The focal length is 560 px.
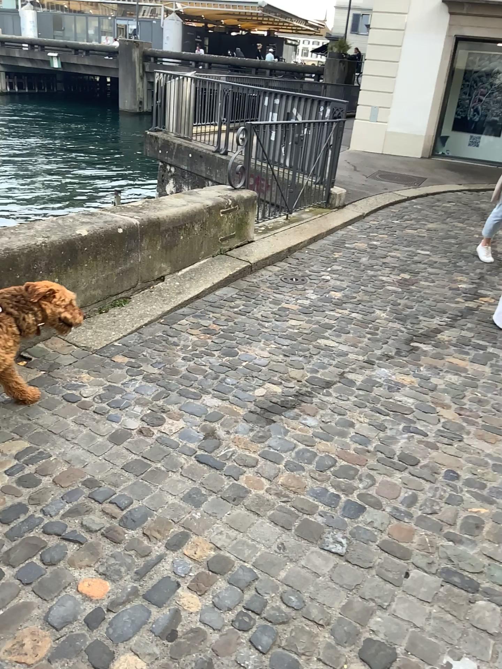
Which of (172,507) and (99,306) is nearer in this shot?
(172,507)

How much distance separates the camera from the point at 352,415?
2.78 meters

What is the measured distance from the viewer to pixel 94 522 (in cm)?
201

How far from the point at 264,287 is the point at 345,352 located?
3.95ft

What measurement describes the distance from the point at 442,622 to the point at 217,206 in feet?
12.3

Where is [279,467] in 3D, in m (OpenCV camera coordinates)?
(0.13, 0.60, 2.38)

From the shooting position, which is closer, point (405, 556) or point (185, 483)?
point (405, 556)

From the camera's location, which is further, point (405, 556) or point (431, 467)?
point (431, 467)

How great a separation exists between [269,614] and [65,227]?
261 centimetres

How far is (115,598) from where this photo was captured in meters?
1.73

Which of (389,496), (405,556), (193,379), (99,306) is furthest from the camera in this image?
(99,306)

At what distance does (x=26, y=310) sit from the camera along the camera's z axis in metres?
2.49

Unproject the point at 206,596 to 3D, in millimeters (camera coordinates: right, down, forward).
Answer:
(-138, 853, 1766)

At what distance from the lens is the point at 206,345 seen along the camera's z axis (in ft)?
11.3

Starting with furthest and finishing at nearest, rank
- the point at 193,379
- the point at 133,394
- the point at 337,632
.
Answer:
1. the point at 193,379
2. the point at 133,394
3. the point at 337,632

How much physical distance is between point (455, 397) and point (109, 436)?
70.9 inches

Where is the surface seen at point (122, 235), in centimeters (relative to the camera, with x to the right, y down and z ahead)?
(-87, -63, 380)

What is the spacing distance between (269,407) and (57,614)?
55.4 inches

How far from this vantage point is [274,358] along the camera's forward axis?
130 inches

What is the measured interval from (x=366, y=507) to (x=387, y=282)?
284 cm

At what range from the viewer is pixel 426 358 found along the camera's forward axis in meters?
3.42

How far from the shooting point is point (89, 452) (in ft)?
7.90

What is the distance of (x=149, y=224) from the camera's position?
401 cm
